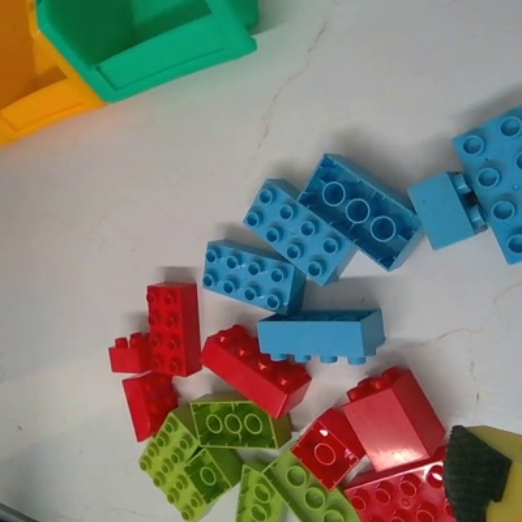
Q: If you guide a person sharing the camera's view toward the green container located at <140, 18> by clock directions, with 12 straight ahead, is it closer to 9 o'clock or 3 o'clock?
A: 9 o'clock
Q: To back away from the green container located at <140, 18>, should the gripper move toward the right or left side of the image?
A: right
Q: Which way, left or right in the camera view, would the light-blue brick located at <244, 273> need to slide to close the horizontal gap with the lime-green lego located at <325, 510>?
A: right
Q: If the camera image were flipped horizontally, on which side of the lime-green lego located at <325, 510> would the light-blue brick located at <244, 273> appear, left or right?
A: right
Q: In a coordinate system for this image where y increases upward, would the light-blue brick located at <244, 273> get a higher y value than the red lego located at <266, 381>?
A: yes
